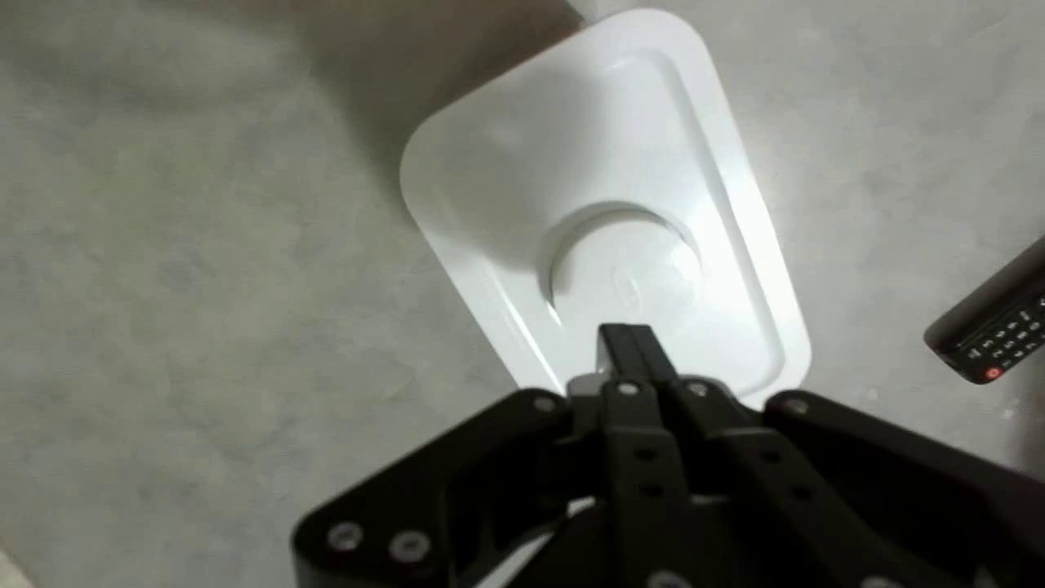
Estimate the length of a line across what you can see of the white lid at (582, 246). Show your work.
Real span: about 11.0 cm
Endpoints: (458, 292), (756, 183)
Span in pixels = sqrt((756 - 458)^2 + (292 - 183)^2) = 317 px
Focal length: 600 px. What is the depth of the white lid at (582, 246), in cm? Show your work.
Distance = focal length * real span / span in pixels = 600 * 11.0 / 317 = 20.8 cm
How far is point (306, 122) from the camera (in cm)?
35.0
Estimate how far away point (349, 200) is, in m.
0.37
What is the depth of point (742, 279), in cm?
21.5
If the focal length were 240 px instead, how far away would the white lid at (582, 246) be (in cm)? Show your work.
Distance = focal length * real span / span in pixels = 240 * 11.0 / 317 = 8.3 cm
